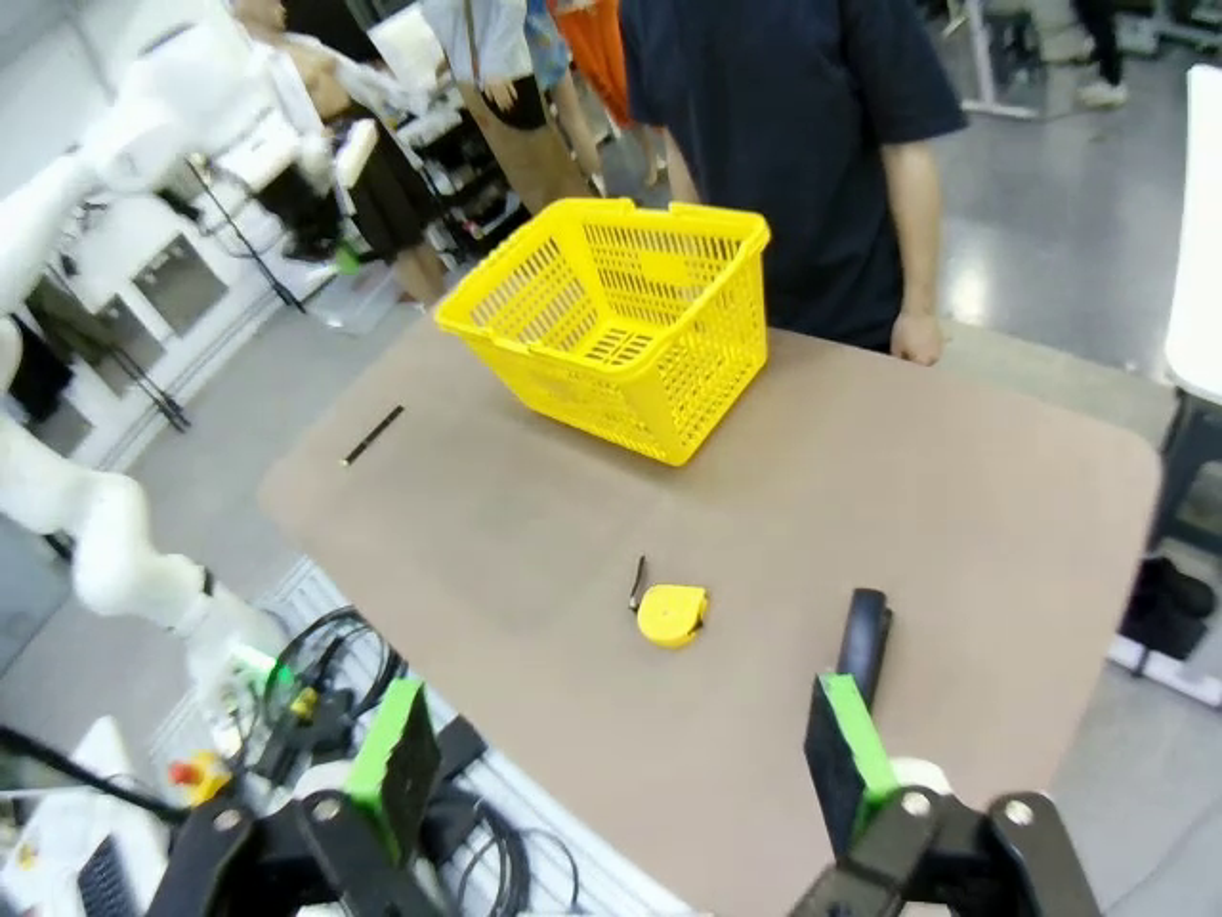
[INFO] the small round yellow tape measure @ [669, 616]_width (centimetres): 6.1
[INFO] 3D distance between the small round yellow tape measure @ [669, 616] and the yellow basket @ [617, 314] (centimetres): 49.6
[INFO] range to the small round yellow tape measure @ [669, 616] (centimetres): 63.0
